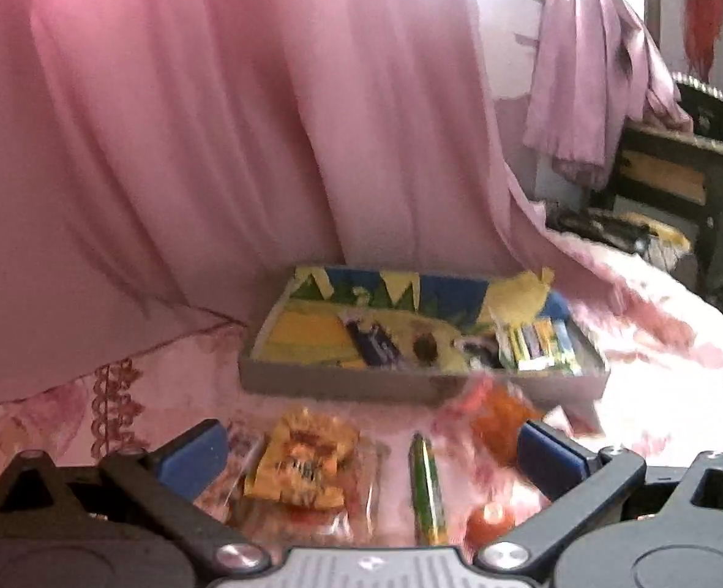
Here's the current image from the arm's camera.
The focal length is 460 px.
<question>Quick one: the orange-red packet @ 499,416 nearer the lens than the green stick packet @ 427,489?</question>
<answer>nope</answer>
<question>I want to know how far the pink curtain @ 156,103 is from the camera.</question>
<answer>432 millimeters</answer>
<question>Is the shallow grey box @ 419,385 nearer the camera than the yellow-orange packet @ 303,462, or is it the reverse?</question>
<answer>the yellow-orange packet</answer>
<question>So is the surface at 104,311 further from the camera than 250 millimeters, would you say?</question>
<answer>yep</answer>
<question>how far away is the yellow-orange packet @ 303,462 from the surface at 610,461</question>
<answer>244 millimeters</answer>
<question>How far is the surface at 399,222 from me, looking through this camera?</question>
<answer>620 millimeters</answer>
